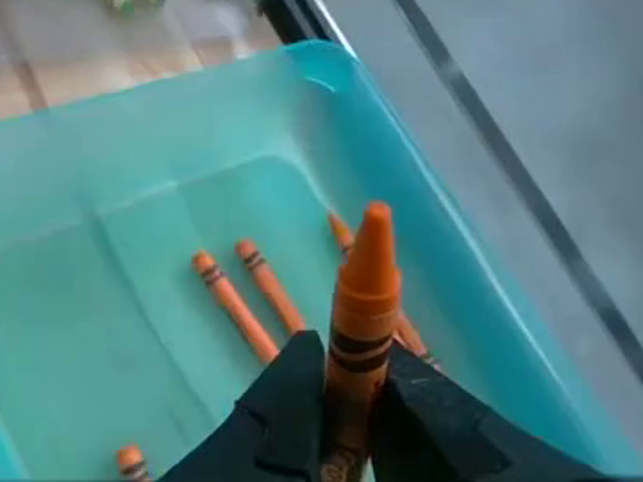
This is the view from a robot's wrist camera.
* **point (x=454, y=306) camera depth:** 0.26 metres
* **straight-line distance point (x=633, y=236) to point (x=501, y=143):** 0.47 metres
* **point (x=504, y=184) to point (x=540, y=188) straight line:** 0.12 metres
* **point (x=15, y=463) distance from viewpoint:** 0.19 metres
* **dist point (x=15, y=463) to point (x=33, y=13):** 0.21 metres
